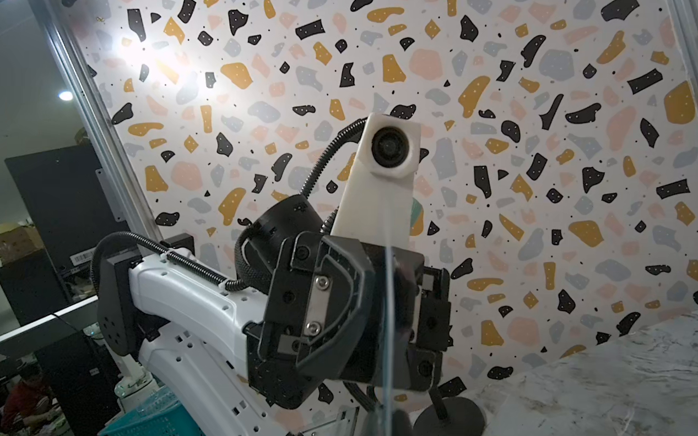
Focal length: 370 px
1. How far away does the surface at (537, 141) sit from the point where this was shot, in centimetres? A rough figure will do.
About 64 centimetres.
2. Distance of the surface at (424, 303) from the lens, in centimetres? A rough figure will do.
Looks like 22 centimetres.
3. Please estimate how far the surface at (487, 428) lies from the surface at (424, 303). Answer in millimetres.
Close to 430 millimetres.
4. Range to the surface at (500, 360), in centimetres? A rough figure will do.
Around 68 centimetres.
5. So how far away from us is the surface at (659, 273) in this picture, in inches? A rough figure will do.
The camera is 24 inches from the surface at (659, 273).
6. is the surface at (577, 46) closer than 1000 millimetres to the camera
yes
